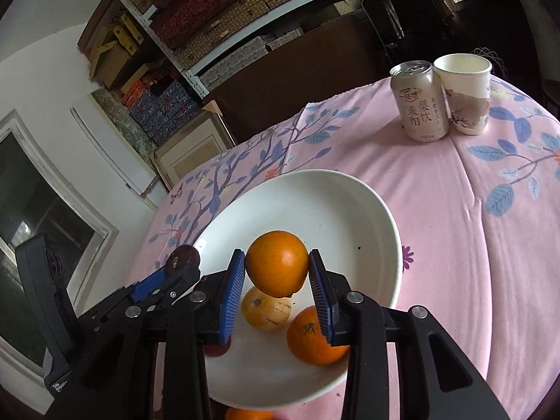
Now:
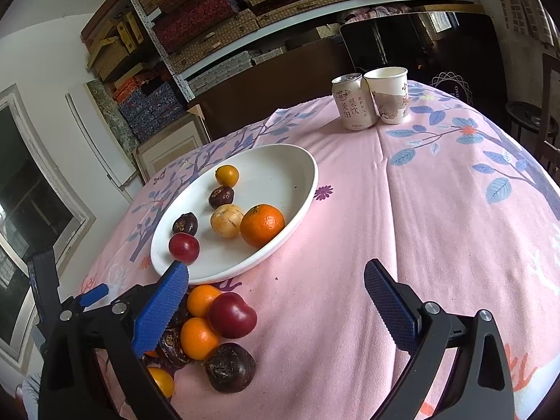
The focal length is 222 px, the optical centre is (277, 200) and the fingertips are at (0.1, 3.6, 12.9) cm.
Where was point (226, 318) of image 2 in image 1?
out of view
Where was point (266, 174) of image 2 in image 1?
[312, 216]
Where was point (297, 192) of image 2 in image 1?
[364, 257]
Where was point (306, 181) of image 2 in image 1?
[376, 241]
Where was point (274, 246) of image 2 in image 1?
[338, 384]
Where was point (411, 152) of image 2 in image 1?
[508, 191]
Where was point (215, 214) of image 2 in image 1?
[248, 300]
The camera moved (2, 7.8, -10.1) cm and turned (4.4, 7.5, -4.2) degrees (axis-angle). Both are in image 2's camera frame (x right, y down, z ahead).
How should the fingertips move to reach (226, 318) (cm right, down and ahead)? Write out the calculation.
In image 1: out of view, so can't triangulate
Depth ≈ 15.4 cm
Right of the camera ≈ -4.1 cm
Down from the camera ≈ 9.4 cm
Offset = (right, down, depth) - fingertips = (-4.1, 9.4, 15.4) - (0.1, 3.6, 12.9) = (-4.2, 5.8, 2.5) cm
Between the fingers? no
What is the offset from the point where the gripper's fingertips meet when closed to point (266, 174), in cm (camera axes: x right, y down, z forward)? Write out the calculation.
In image 1: (312, 216)
Lens distortion: small
With the camera's turn undone = (312, 216) rotated by (-4.4, -7.5, 4.2) degrees = (281, 234)
Disparity in y = 234 - 174 = 60 px
Pixels from centre = 234 - 200 = 34 px
Depth = (focal length * move down - pixels from centre * move ahead) / disparity = (222 * 7.8 - 34 * (-10.1)) / 60 = (1731.6 - (-343.4)) / 60 = 2075 / 60 = 34.6 cm
Right of the camera = (x - centre x) * depth / focal length = (266 - 277) * 34.6 / 222 = -1.7 cm
Down from the camera = (y - centre y) * depth / focal length = (174 - 200) * 34.6 / 222 = -4.1 cm
Offset = (right, down, depth) - fingertips = (-1.7, -4.1, 34.6) - (0.1, 3.6, 12.9) = (-1.8, -7.7, 21.7) cm
Between the fingers? no
